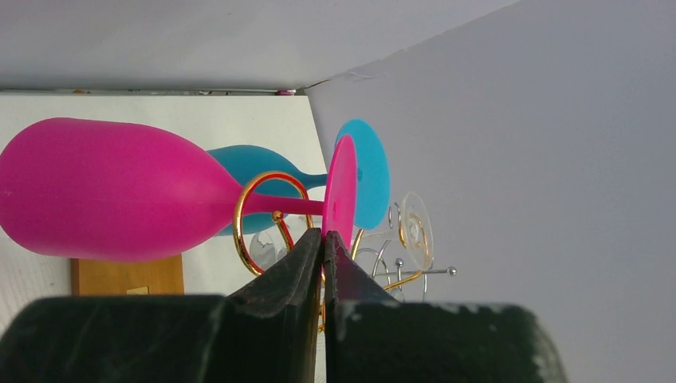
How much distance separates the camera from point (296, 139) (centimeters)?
74 cm
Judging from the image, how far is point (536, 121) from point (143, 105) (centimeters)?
61 cm
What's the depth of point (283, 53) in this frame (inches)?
20 in
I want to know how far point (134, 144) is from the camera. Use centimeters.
15 cm
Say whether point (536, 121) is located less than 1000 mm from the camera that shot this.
yes
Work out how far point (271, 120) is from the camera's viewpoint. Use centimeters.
68 cm
